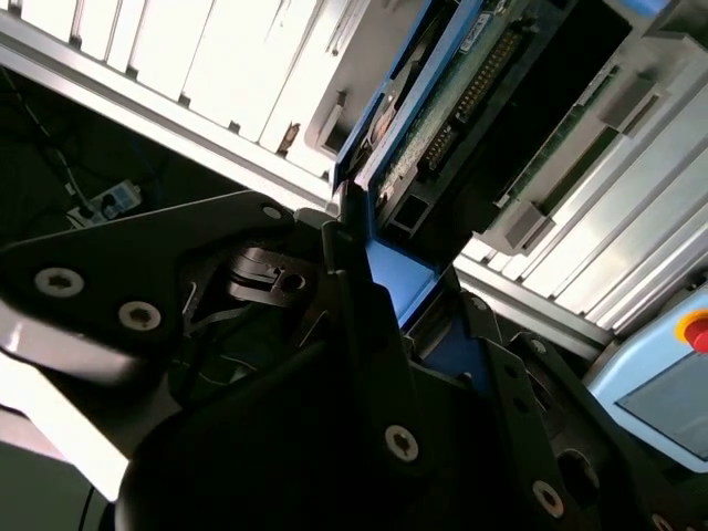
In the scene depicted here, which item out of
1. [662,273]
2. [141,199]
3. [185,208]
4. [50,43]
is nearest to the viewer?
[185,208]

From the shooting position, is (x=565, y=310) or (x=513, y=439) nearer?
(x=513, y=439)

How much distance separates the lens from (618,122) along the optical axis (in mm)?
301

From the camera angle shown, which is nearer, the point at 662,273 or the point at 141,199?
the point at 662,273

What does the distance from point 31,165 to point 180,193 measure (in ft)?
1.353

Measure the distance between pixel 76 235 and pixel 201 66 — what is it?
280 mm

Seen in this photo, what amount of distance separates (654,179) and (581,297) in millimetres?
120

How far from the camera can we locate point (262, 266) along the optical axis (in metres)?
0.106

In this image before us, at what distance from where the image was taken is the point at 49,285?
0.215 feet

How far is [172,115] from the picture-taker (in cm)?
33.0

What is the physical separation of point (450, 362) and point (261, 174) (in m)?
0.280

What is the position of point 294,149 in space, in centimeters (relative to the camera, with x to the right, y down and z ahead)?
(-4.5, -8.9, 34.4)

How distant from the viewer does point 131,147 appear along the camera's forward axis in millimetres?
1194

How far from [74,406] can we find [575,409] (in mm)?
103

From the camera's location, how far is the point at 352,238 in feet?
0.388

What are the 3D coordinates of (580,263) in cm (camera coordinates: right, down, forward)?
(20.6, 0.1, 39.3)

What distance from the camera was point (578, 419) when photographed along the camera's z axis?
0.102m

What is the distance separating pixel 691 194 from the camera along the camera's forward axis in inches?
14.07

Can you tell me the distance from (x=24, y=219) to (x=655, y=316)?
155.4cm

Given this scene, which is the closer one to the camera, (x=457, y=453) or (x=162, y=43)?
(x=457, y=453)

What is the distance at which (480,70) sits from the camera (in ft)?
0.379

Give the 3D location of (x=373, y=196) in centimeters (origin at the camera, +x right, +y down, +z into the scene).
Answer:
(0.7, -2.4, 15.5)

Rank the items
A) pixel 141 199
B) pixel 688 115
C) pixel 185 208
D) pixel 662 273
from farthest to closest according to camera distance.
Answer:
pixel 141 199 → pixel 662 273 → pixel 688 115 → pixel 185 208
